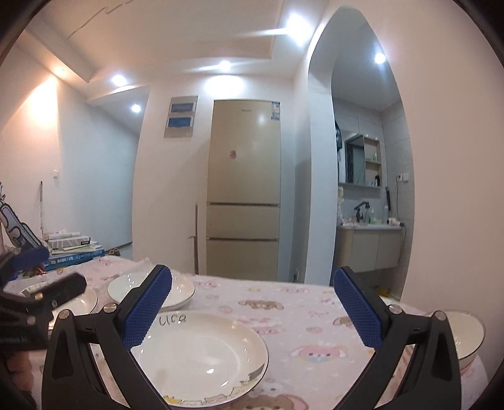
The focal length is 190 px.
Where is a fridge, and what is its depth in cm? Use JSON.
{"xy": [244, 160], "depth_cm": 134.0}
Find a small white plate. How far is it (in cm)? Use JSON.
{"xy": [200, 359], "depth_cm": 20.5}
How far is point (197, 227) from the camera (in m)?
1.60
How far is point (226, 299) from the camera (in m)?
0.41
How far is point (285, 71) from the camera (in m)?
1.71
